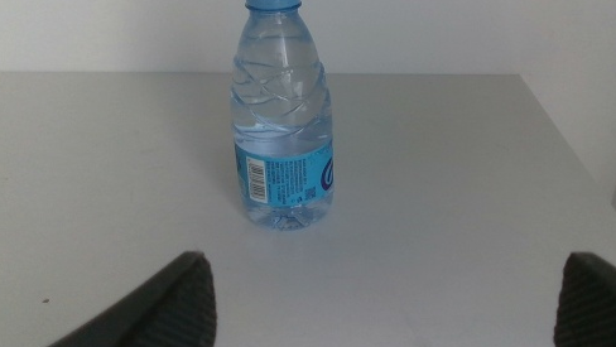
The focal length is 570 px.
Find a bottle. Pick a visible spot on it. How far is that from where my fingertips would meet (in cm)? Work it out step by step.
Where the fingertips would meet: at (391, 289), depth ≈ 11.9 cm
Bottle: at (279, 92), depth ≈ 34.9 cm
Forward = object depth − fingertip depth = 34.9 − 11.9 = 23.0 cm
Right of the fingertips ≈ -5.6 cm
Down from the fingertips ≈ -5.9 cm
Distance = √(forward² + right² + down²) = √(23.0² + (-5.6)² + (-5.9)²) = 24.4 cm
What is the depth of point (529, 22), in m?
0.65
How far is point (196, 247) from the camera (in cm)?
39.0
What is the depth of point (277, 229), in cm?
39.2
